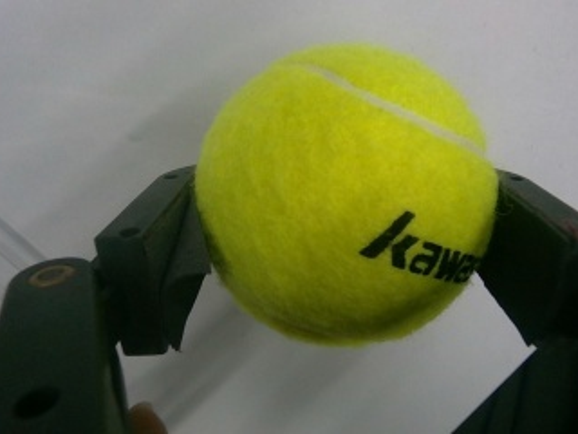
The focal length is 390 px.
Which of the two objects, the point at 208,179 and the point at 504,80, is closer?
the point at 208,179

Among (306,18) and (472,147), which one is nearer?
(472,147)

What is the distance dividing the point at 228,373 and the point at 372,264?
0.10 meters

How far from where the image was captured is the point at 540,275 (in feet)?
0.24

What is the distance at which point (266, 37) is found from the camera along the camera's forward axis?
133 millimetres

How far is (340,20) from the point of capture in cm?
13.6

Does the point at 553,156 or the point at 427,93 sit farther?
the point at 553,156

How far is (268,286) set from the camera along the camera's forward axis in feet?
0.22

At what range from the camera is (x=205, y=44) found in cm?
13.1

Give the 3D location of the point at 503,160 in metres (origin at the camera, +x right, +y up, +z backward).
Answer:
(0.085, 0.023, -0.150)

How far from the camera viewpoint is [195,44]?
13.1 centimetres

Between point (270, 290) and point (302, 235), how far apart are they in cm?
1.3

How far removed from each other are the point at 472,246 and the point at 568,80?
0.13m

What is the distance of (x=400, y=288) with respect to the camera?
0.202 feet

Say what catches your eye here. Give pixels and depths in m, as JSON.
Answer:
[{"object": "yellow tennis ball", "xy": [344, 194], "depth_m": 0.057}]

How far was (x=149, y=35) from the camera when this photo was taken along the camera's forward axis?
129mm

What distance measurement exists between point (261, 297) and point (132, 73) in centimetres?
9.6

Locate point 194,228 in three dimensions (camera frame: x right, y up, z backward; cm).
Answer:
(-2.0, -0.3, -8.7)
